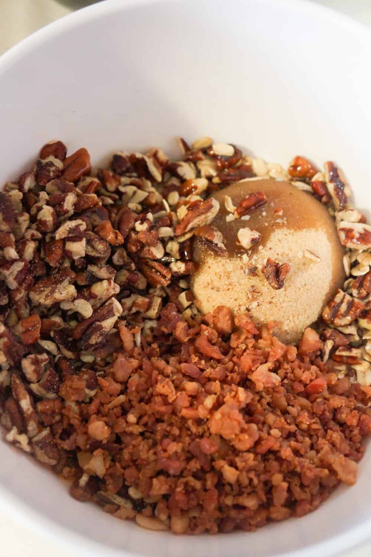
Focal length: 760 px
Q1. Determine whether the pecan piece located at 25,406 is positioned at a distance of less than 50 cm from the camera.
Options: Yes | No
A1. Yes

